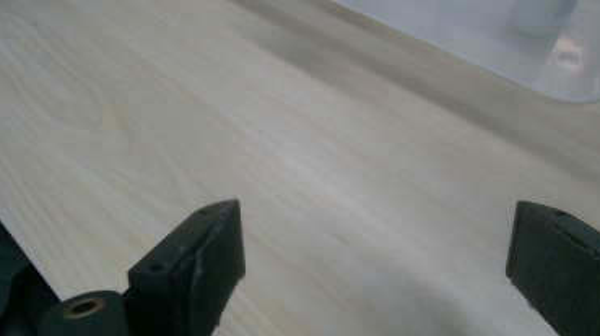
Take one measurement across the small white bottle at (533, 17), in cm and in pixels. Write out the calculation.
True span ≈ 3.0 cm
Opposite edges: (511, 17), (569, 17)
Apparent span = 569 - 511 = 58 px
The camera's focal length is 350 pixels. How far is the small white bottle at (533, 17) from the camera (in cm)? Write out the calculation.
Distance from the camera = focal length * true span / apparent span = 350 * 3.0 / 58 = 18.1 cm
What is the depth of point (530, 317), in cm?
13.2
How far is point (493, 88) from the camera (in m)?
0.183
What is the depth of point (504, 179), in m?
0.159
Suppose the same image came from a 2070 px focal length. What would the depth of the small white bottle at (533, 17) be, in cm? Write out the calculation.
Distance from the camera = focal length * true span / apparent span = 2070 * 3.0 / 58 = 107.1 cm
